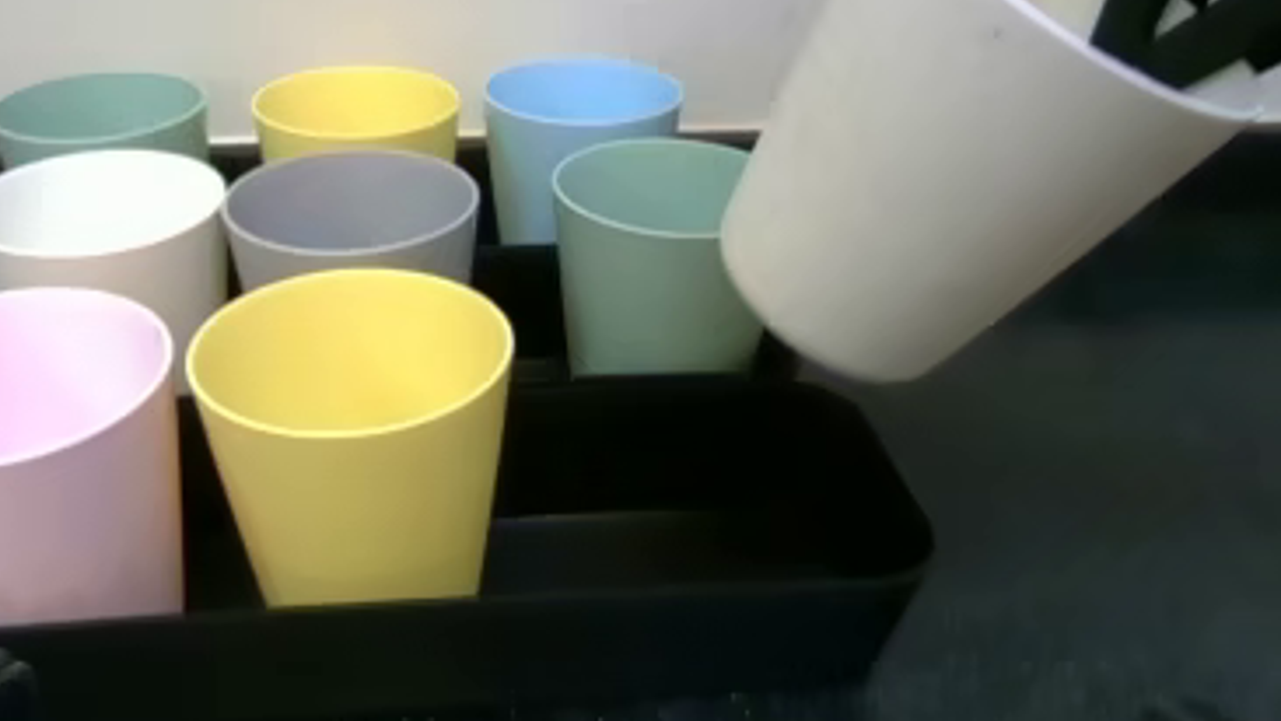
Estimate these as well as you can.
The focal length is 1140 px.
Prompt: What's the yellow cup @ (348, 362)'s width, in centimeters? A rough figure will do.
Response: About 6 cm, judging by the image.

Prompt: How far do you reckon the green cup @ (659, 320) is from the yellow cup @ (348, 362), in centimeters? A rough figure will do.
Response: Looks like 9 cm.

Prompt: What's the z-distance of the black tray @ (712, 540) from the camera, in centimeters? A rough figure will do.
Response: Its depth is about 34 cm.

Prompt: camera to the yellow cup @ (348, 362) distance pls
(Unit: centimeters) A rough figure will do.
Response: Roughly 30 cm.

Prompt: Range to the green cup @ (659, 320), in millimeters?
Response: 327 mm.

